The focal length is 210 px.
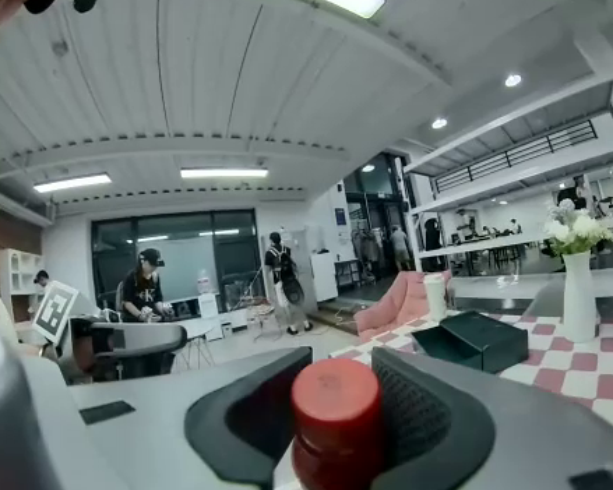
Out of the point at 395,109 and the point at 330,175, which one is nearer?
the point at 395,109

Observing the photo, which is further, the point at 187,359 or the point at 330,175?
the point at 330,175

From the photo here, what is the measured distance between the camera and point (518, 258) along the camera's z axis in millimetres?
3462

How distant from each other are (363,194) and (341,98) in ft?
14.051

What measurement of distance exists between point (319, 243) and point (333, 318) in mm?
1988

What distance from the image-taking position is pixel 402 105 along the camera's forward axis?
2.261m

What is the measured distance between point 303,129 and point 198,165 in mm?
1863

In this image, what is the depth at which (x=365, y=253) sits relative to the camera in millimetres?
5568

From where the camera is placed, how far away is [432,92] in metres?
1.884

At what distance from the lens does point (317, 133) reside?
2.866 metres

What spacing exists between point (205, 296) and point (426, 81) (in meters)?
4.769

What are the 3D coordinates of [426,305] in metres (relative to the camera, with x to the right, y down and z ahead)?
(1.014, 0.523, 1.576)

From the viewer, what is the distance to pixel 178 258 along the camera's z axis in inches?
167.52

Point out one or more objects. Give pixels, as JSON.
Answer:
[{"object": "red-capped small bottle", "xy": [337, 427]}]

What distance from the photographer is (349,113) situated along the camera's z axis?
2.452m

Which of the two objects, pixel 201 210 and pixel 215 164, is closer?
pixel 215 164

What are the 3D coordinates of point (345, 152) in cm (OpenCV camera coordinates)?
(64.7, -160.8, 343.4)

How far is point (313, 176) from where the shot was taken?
4.426 metres
